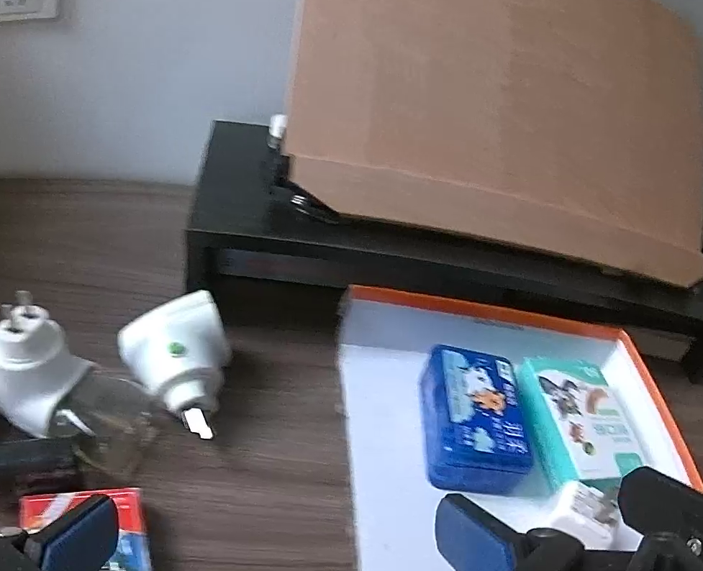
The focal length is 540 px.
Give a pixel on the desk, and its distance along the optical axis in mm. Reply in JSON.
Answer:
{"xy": [253, 477], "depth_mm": 270}

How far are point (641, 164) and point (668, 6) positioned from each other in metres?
0.219

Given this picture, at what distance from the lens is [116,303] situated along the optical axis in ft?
1.151

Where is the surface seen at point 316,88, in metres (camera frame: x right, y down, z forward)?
(-0.020, -0.134, 0.348)

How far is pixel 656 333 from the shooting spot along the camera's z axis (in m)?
0.443

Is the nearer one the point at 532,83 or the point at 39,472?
the point at 39,472

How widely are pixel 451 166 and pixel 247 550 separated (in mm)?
280

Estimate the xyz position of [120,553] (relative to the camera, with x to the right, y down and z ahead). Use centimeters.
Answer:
(-10.0, 11.6, 19.9)

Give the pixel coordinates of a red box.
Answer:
(127, 556)

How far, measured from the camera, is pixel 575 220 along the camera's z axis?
380 mm

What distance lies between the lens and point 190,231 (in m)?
0.308

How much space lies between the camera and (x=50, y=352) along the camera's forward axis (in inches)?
9.31

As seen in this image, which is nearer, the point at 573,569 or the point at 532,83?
the point at 573,569

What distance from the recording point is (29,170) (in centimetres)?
47.6

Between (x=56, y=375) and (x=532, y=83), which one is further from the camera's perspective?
(x=532, y=83)

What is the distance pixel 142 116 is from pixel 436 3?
0.930 feet

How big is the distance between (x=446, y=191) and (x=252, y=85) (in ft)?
0.736

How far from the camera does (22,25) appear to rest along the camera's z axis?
0.390m

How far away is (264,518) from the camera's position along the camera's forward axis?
25.2 cm
